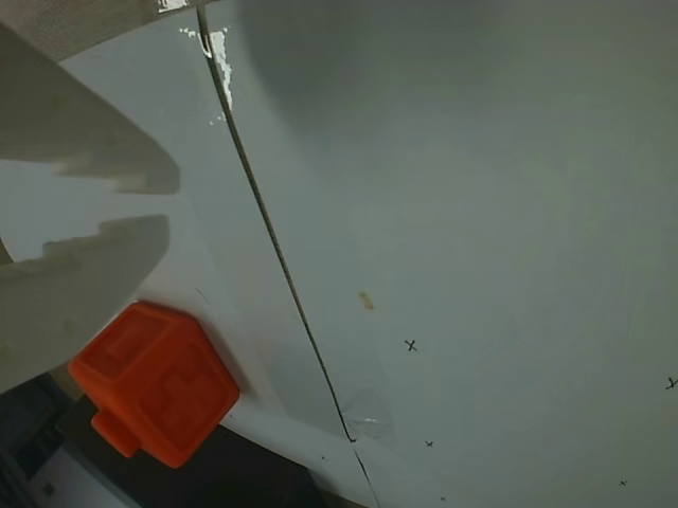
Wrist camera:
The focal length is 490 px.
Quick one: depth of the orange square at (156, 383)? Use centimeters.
14.3cm
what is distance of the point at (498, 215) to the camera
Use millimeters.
74mm
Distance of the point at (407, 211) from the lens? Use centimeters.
8.4cm
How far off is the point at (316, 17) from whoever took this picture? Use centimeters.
7.0cm
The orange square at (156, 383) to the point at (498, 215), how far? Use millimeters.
119mm
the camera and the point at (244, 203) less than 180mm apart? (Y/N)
Y
